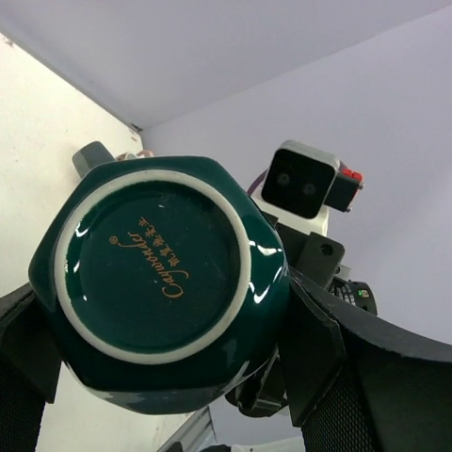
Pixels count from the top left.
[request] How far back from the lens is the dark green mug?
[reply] Depth: 9.8 cm.
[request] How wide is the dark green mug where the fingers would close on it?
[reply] Looks like 6.6 cm.
